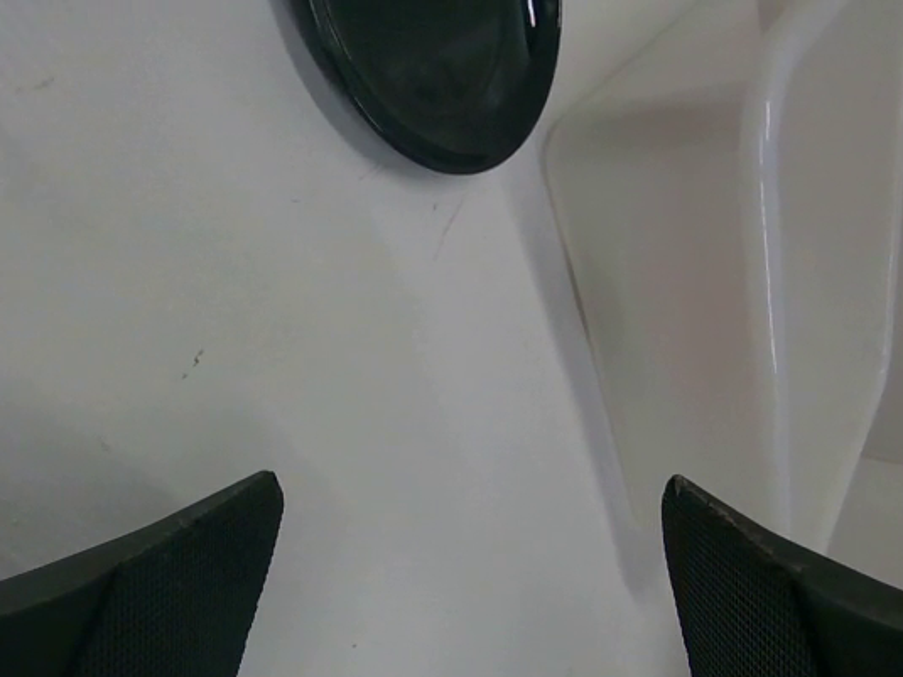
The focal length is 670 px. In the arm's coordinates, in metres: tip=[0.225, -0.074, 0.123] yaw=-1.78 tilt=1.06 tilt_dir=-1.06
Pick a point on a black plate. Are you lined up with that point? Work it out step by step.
Black plate: at (434, 78)
Spot straight below the gripper: (192, 403)
Error right in the image ≈ 0.110 m
Error up in the image ≈ 0.114 m
Image right, in the arm's axes = (cos(yaw), sin(yaw)) = (cos(-1.78), sin(-1.78)) = (-0.208, -0.978)
Image up, in the arm's axes = (-sin(yaw), cos(yaw)) = (0.978, -0.208)
Move = error right × image right + error up × image up = 0.110 × (-0.208, -0.978) + 0.114 × (0.978, -0.208) = (0.089, -0.131) m
New position = tip + move = (0.225, -0.074) + (0.089, -0.131) = (0.314, -0.205) m
Distance to move = √(0.089² + (-0.131)²) = 0.158 m
Lined up (within 0.02 m)? 0.158 ≥ 0.02, so no
